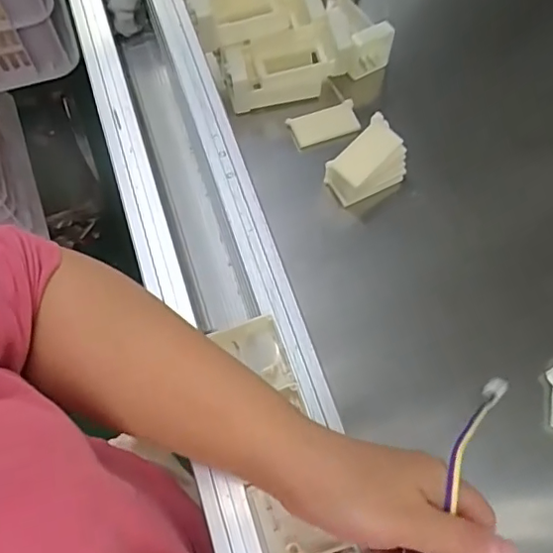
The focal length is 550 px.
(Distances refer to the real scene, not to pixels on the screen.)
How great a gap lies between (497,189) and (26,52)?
152.2cm

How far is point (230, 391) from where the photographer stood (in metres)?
0.27

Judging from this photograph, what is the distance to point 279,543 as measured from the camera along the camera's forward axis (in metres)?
0.33

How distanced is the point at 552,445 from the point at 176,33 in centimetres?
52.8

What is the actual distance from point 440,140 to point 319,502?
1555 millimetres

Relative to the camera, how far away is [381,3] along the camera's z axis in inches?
41.49

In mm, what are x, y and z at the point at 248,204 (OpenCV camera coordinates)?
(-22, -57, 434)

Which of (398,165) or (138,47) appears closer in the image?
(398,165)

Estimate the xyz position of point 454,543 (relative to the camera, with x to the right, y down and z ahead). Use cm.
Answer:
(8.1, 12.1, 25.0)

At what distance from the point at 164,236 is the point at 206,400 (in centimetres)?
69.8

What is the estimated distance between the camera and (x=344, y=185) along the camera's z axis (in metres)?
0.54

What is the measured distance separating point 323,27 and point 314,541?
500 millimetres

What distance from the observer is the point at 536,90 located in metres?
1.56

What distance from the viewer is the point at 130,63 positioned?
68.8 centimetres

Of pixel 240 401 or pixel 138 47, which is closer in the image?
pixel 240 401

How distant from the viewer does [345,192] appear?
549mm

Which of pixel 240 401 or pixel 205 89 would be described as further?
pixel 205 89

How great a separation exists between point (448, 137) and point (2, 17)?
1.25m

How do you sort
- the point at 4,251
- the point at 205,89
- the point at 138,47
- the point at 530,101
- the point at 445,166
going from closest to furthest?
the point at 4,251
the point at 205,89
the point at 138,47
the point at 530,101
the point at 445,166

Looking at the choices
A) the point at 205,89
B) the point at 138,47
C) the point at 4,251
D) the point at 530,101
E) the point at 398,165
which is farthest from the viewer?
the point at 530,101

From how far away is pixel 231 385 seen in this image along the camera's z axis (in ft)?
0.89

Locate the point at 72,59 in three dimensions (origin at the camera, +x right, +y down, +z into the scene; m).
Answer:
(-0.325, -0.346, 0.880)

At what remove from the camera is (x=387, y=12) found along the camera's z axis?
1.10 m
